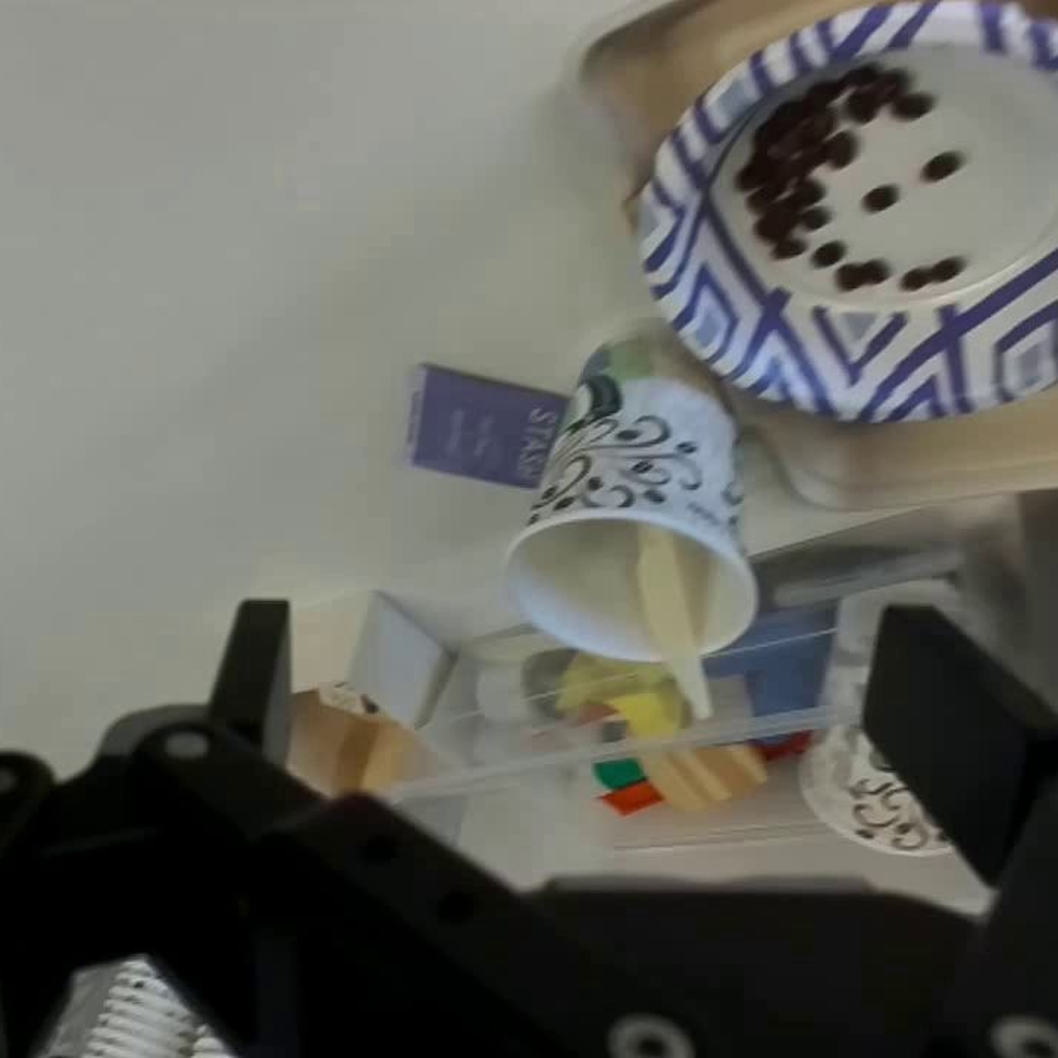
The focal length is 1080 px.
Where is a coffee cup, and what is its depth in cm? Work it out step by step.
Location: (625, 463)
Edges: (593, 656), (714, 393)
Size in the image = sqrt((714 - 593)^2 + (656 - 393)^2) = 289 px
True size: about 10.8 cm
Distance from the camera = focal length * true size / size in the image = 1080 * 10.8 / 289 = 40.4 cm
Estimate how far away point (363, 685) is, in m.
0.61
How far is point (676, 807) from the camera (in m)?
0.67
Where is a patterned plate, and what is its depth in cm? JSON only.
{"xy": [1021, 169], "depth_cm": 31.9}
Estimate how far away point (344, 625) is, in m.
0.64
